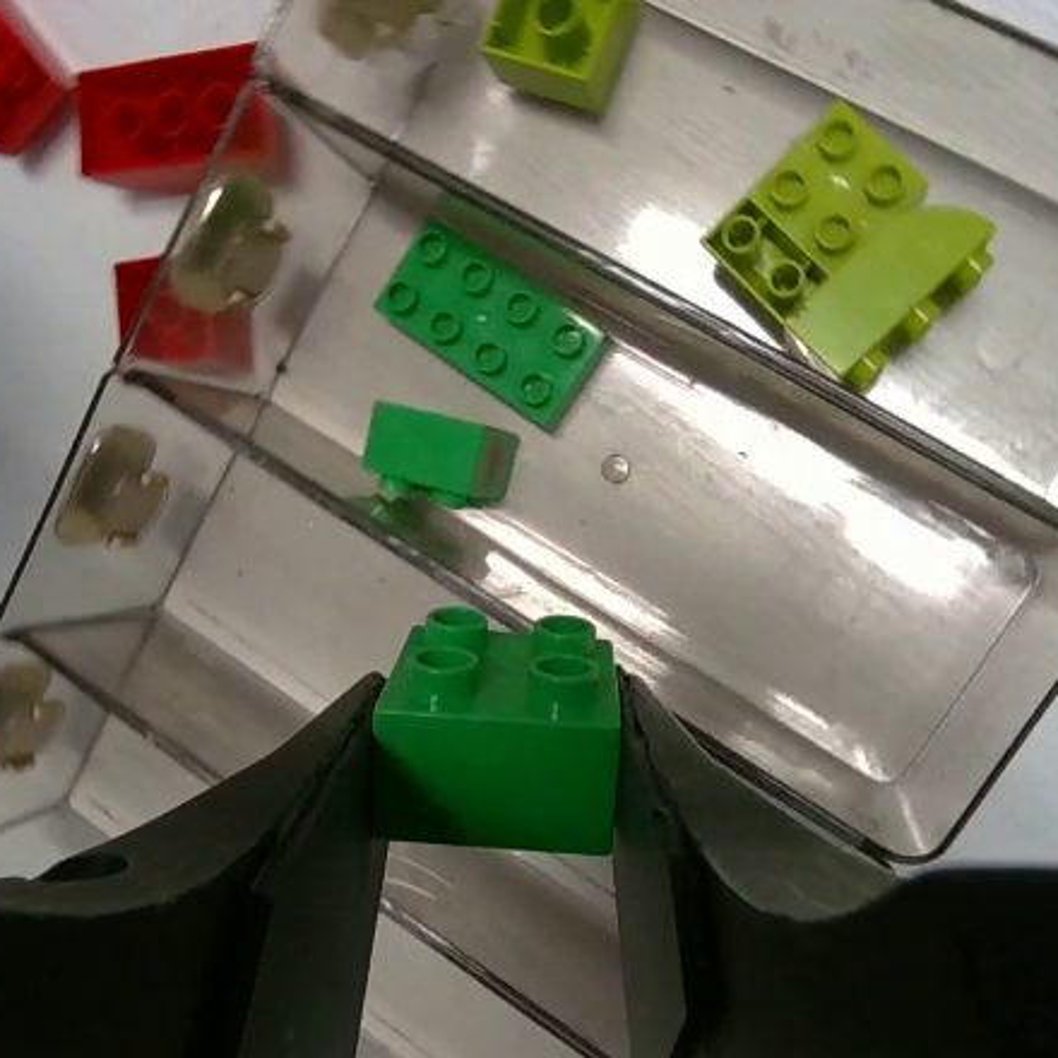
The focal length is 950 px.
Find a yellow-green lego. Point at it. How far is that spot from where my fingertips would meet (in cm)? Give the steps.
Where the fingertips would meet: pixel (504, 696), depth ≈ 14.9 cm
Yellow-green lego: pixel (924, 258), depth ≈ 21.6 cm
Ahead = object depth - fingertip depth = 21.6 - 14.9 = 6.7 cm
Right of the fingertips ≈ 9.4 cm
Down from the fingertips ≈ -9.3 cm
Straight-line distance = sqrt(ahead^2 + right^2 + down^2) = sqrt(6.7^2 + 9.4^2 + (-9.3)^2) = 14.8 cm
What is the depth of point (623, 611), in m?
0.27
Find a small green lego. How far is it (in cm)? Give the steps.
Location: (491, 722)
Edges: (373, 718), (618, 738)
Size in pixels = sqrt((618 - 373)^2 + (738 - 718)^2) = 246 px
Physical size ≈ 3.2 cm
Distance = focal length * physical size / size in pixels = 950 * 3.2 / 246 = 12.4 cm
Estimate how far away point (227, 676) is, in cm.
30.4
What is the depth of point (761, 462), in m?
0.26
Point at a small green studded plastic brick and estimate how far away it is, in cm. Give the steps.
Location: (455, 299)
Edges: (460, 371), (523, 277)
Size in pixels = sqrt((523 - 460)^2 + (371 - 277)^2) = 113 px
Physical size ≈ 3.1 cm
Distance = focal length * physical size / size in pixels = 950 * 3.1 / 113 = 26.1 cm
